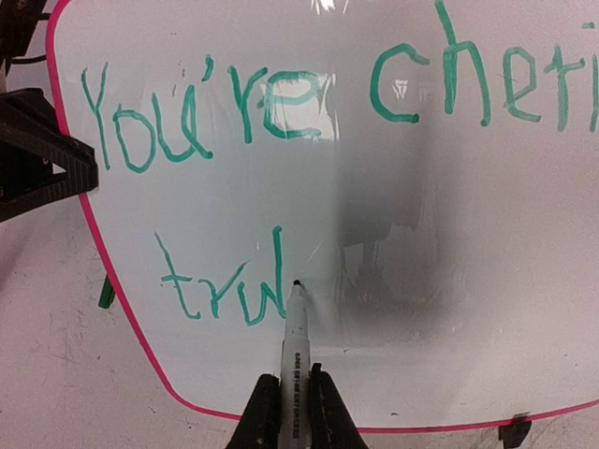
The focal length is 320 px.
Q1. What is the distance between the camera and the white marker @ column 294, row 352?
[A] 21.2 cm [B] 10.1 cm
A1. B

Q2. how far the spot at pixel column 244, row 309 from the spot at pixel column 261, row 276
[A] 2.3 cm [B] 3.7 cm
A2. A

Q3. Who is nearer to the camera, the spot at pixel column 261, row 276 or the spot at pixel column 260, row 386?
[A] the spot at pixel column 261, row 276 [B] the spot at pixel column 260, row 386
A3. B

Q4. What's the length of the vector from the spot at pixel column 441, row 81 to the white marker @ column 294, row 352?
[A] 10.2 cm [B] 22.4 cm
A4. A

Q5. Guess how far the spot at pixel column 441, row 81 is from the lens.
[A] 5.7 cm [B] 9.2 cm [C] 15.0 cm [D] 24.3 cm
A5. B

Q6. Estimate the real-world distance between the spot at pixel column 325, row 355 and the spot at pixel column 260, row 386.
[A] 8.1 cm [B] 5.6 cm
A6. A

